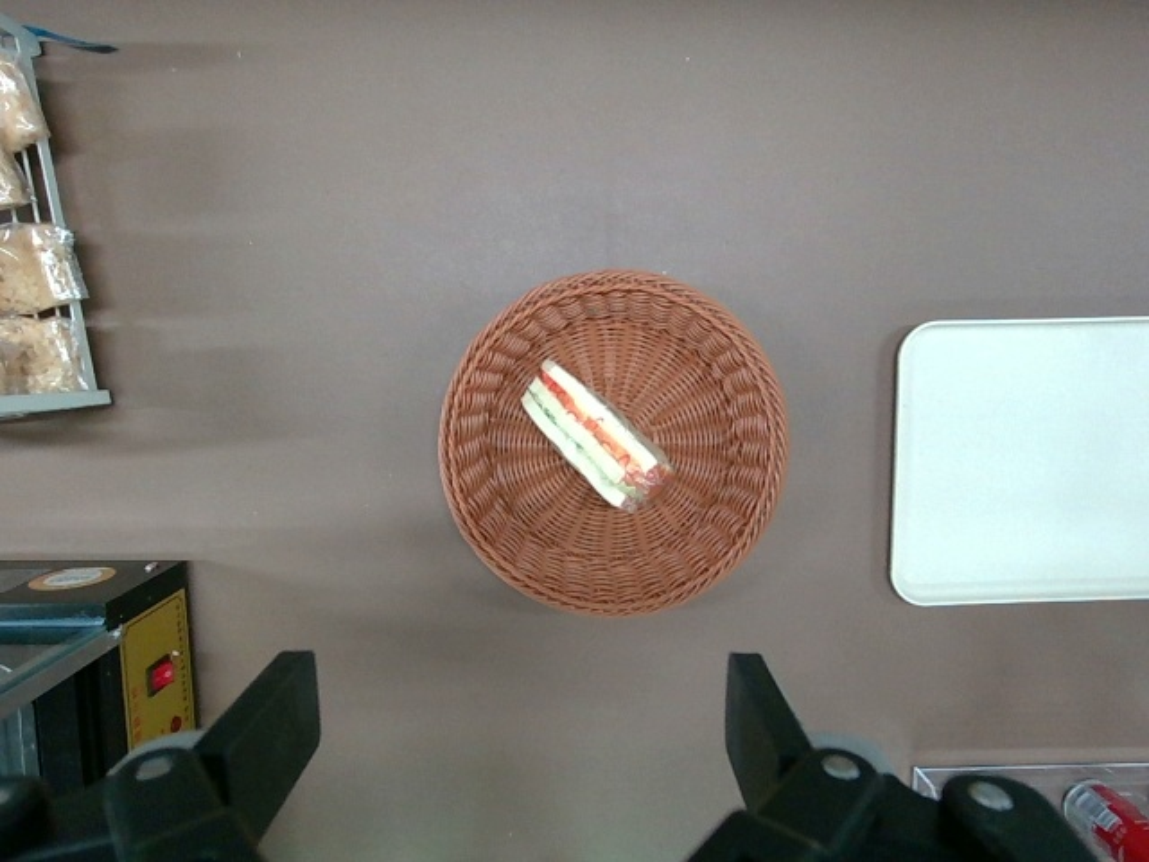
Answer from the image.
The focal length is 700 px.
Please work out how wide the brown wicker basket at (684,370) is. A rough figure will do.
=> About 29 centimetres across.
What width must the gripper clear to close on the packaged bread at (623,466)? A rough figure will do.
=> That'd be about 5 centimetres.
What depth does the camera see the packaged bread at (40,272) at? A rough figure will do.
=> The camera is 57 centimetres from the packaged bread at (40,272).
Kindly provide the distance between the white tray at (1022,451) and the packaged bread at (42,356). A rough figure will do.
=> About 87 centimetres, straight-line.
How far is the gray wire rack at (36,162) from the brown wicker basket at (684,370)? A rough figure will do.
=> My estimate is 58 centimetres.
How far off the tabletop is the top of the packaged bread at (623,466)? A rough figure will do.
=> It reaches 13 centimetres.
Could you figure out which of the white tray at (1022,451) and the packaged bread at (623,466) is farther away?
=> The white tray, I'd say.
